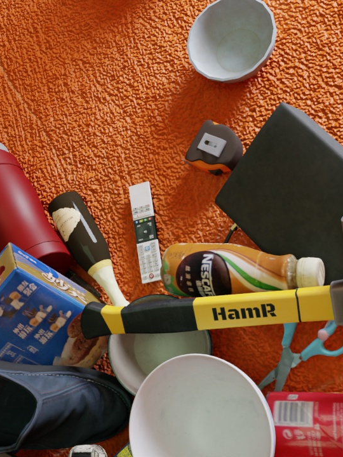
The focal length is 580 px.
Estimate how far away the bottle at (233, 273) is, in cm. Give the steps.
Opposite edges: (161, 269), (325, 269)
True span ≈ 17.1 cm
Apparent span = 325 − 161 = 164 px
Depth = focal length × true span ÷ apparent span = 580 × 17.1 ÷ 164 = 60.5 cm
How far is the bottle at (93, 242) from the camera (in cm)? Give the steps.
Opposite edges: (59, 195), (122, 306)
True span ≈ 15.8 cm
Apparent span = √((122 − 59)² + (306 − 195)²) = 128 px
Depth = focal length × true span ÷ apparent span = 580 × 15.8 ÷ 128 = 71.6 cm
